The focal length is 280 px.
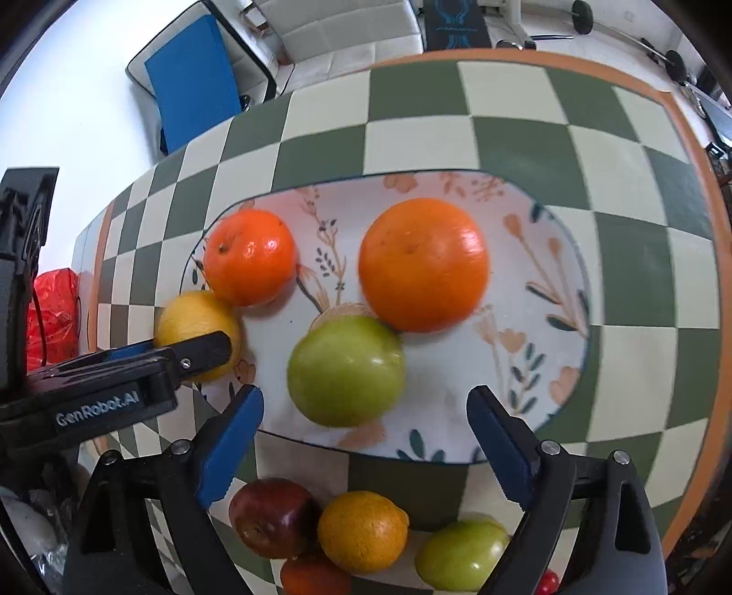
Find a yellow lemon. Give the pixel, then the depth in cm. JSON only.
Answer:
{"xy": [197, 321], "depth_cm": 14.5}

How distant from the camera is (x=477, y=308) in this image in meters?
0.147

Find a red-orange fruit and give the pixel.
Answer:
(314, 575)

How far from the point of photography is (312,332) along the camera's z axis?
13.0cm

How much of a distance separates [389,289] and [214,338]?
0.094 meters

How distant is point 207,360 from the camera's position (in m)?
0.127

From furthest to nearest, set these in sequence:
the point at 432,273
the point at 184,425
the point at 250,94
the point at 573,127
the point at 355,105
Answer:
the point at 250,94, the point at 184,425, the point at 355,105, the point at 573,127, the point at 432,273

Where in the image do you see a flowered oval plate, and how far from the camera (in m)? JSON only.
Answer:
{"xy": [540, 256], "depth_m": 0.128}

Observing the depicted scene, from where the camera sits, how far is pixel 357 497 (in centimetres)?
14.0

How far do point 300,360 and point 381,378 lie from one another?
0.123ft

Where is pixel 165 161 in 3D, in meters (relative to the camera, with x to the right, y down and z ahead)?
(-0.272, -0.206, 0.277)

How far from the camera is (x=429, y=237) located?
0.109m

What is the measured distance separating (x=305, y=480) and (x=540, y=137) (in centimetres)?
30.3

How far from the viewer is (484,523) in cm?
12.4

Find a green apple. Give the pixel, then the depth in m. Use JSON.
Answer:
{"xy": [346, 371], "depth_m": 0.115}

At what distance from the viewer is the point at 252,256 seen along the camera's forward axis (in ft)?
0.469

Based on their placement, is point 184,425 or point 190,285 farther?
point 184,425

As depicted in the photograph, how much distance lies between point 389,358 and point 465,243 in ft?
0.190

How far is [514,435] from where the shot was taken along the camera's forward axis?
0.247 feet

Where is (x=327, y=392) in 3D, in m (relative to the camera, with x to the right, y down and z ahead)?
(-0.015, 0.035, 0.116)

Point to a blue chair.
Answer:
(192,87)

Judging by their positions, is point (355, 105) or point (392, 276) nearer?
point (392, 276)

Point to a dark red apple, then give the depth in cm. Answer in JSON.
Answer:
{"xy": [272, 517], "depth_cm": 13.6}
